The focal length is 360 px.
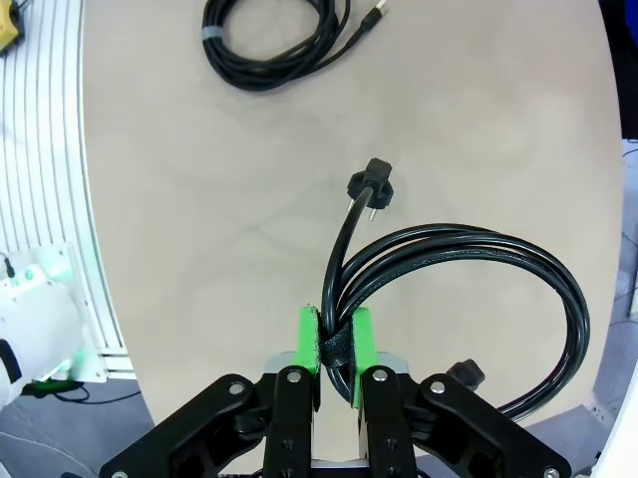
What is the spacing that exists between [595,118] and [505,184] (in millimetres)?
156

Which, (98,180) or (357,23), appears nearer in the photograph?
(357,23)

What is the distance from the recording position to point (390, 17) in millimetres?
281

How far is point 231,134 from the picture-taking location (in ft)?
0.993

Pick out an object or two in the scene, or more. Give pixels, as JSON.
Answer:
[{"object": "cable", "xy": [450, 244]}]

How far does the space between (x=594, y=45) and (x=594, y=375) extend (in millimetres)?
441

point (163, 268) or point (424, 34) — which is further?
point (163, 268)

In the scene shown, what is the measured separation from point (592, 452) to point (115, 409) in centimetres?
267.3

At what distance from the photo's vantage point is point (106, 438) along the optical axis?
4.729 ft

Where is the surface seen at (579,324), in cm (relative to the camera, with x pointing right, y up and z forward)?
(12.8, -3.7, 14.3)

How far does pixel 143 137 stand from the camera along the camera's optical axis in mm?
299

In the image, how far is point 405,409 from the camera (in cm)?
9.6

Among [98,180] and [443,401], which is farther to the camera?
[98,180]

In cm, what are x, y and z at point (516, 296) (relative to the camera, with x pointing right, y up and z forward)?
(21.2, -5.2, 34.9)

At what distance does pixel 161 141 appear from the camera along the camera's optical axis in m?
0.301

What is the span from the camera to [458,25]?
283mm

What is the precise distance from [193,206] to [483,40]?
32.3 centimetres

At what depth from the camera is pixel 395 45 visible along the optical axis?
0.288 meters
